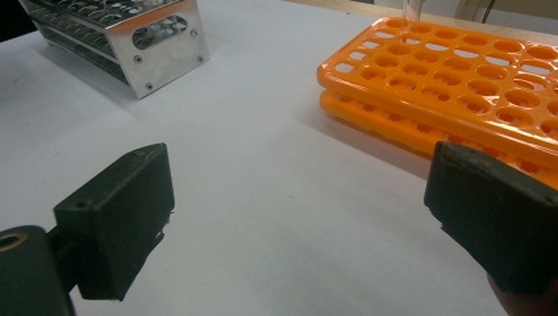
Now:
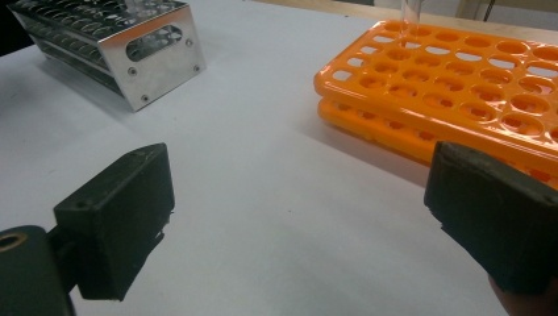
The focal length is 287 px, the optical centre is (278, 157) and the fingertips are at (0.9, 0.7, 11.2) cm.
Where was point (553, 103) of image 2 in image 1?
[544, 98]
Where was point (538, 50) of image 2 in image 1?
[532, 50]
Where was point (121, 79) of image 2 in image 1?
[127, 67]
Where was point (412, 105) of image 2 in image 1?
[411, 98]
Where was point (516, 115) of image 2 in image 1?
[509, 108]
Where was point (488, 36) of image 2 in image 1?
[485, 35]
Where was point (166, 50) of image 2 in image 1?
[171, 40]
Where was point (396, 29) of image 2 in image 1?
[398, 26]
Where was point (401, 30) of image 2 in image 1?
[402, 27]
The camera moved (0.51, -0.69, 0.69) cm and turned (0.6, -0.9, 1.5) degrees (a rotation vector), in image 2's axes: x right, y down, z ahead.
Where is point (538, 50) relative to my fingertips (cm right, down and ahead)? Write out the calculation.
Same point in image 1: (532, 50)
Lens distortion: small
Corrected for the turn = (532, 50) rotated by (-0.6, 0.9, -1.5) degrees = (536, 45)
Shift in y = 45 - 50 = -5 px, too small to triangulate
Estimated depth ≈ 21.0 cm
Right of the camera ≈ 19.2 cm
Down from the camera ≈ -7.9 cm
Offset = (right, down, depth) - fingertips = (19.2, -7.9, 21.0) - (0.9, 0.7, 11.2) = (18.3, -8.6, 9.8) cm
Would the fingertips close on that exact spot? no
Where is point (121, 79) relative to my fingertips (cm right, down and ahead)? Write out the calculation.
Same point in image 1: (127, 67)
Lens distortion: small, but the parallax is too slight for a reliable depth
Estimated depth ≈ 27.1 cm
Right of the camera = (x - centre x) * depth / focal length = (121 - 278) * 27.1 / 287 = -14.8 cm
Down from the camera = (y - centre y) * depth / focal length = (79 - 157) * 27.1 / 287 = -7.4 cm
Offset = (right, down, depth) - fingertips = (-14.8, -7.4, 27.1) - (0.9, 0.7, 11.2) = (-15.7, -8.1, 15.9) cm
Would the fingertips close on that exact spot? no
